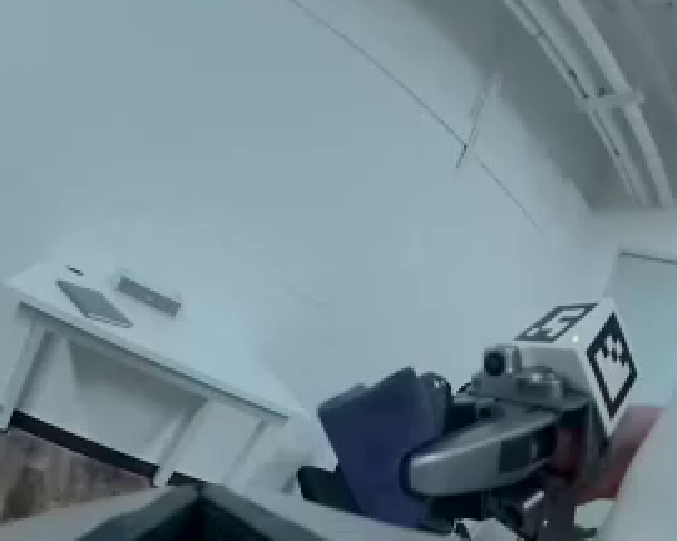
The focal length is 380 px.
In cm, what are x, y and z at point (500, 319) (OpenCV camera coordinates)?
(104.9, 29.6, 253.6)

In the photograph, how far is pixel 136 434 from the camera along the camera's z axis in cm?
129.9

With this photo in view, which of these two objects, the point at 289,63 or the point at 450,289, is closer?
the point at 289,63

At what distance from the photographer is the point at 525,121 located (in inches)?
96.32

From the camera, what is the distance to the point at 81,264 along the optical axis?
118.3cm

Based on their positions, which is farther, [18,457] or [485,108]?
[485,108]

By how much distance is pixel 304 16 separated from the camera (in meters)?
1.56

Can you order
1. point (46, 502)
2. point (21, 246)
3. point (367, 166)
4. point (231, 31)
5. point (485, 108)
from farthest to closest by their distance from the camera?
1. point (485, 108)
2. point (367, 166)
3. point (231, 31)
4. point (21, 246)
5. point (46, 502)

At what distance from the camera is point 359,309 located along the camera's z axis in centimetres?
190.9

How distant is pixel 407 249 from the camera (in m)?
2.02

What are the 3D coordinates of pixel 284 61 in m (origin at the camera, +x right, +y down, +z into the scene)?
(-0.180, -0.894, 1.536)

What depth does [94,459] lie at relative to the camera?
47.57 inches

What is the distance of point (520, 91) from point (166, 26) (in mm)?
2120

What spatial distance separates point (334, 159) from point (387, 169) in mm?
295

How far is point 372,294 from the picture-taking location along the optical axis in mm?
1937

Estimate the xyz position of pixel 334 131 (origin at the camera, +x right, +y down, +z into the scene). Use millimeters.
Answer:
(4, -618, 1704)

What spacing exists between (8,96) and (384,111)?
1621mm

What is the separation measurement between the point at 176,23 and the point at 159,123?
0.43 m

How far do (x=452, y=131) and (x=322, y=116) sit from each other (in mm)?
805

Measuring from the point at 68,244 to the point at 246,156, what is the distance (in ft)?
2.61

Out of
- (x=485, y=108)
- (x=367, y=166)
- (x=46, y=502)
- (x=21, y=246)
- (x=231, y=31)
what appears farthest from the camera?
(x=485, y=108)

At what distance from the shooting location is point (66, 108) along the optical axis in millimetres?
1092

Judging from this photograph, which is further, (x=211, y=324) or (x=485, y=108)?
(x=485, y=108)
